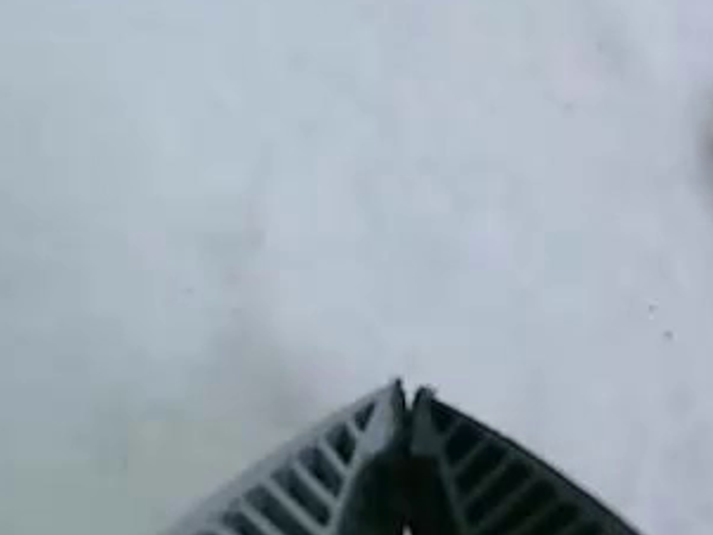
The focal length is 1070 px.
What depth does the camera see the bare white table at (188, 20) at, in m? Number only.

0.165

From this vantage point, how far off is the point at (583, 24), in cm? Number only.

15.2

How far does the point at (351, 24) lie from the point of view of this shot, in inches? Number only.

6.3

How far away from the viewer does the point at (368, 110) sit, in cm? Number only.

15.8

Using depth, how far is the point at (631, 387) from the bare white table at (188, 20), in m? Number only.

0.085

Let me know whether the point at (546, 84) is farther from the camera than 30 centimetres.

Nope

